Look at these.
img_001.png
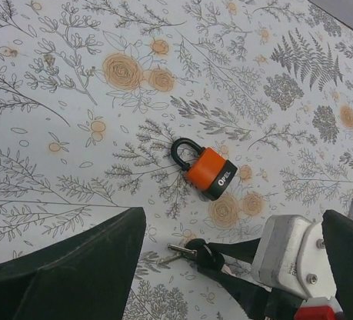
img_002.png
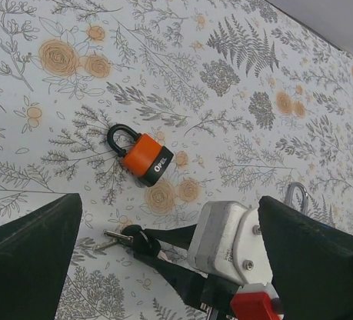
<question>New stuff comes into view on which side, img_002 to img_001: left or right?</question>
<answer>left</answer>
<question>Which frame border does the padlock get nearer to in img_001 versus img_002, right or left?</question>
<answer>right</answer>
